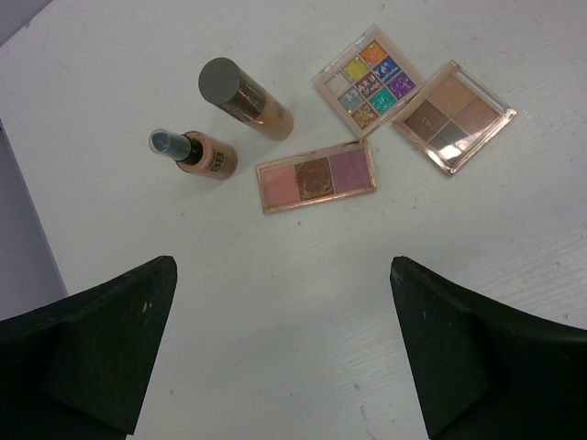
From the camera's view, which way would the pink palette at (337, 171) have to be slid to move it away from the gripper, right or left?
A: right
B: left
A

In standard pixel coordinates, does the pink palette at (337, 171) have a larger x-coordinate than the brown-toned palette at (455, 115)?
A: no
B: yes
A

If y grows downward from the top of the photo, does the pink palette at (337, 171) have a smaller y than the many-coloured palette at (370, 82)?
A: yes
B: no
B

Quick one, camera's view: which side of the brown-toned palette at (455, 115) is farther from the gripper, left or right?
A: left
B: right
B

